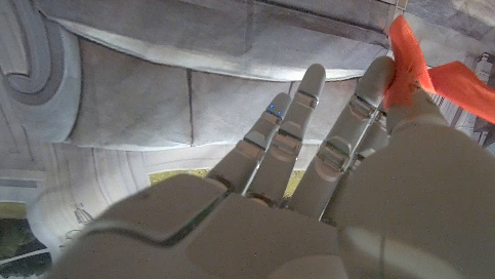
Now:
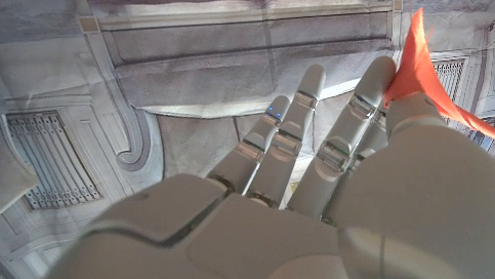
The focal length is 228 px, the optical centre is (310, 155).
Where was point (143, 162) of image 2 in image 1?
[48, 96]
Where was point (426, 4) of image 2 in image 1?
[429, 12]
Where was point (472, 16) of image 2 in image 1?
[467, 41]
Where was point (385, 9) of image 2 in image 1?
[389, 1]
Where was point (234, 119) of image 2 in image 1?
[188, 73]
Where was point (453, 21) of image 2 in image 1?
[449, 39]
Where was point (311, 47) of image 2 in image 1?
[300, 15]
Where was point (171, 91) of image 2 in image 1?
[106, 11]
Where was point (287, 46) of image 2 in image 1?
[272, 4]
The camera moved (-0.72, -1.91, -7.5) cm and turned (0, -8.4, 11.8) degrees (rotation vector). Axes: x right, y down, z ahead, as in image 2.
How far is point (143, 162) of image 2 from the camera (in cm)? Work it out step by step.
Same point in image 1: (48, 96)
Lens distortion: small
Corrected for the turn = (48, 96) rotated by (0, 8.4, -11.8) degrees = (109, 148)
Parallax in x = 109 − 143 = -34 px
Pixels from centre = 109 − 310 = -201 px
Depth = (focal length × move right − pixels from centre × move ahead) ÷ parallax = (228 × (-0.72) − (-201) × (-7.5)) ÷ (-34) = (-164.16 − 1507.5) ÷ (-34) = -1671.66 ÷ (-34) = 49.2 cm
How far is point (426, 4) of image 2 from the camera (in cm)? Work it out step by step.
Same point in image 1: (429, 12)
Lens distortion: small, but non-square pixels can throw off triangulation
Depth ≈ 55.0 cm
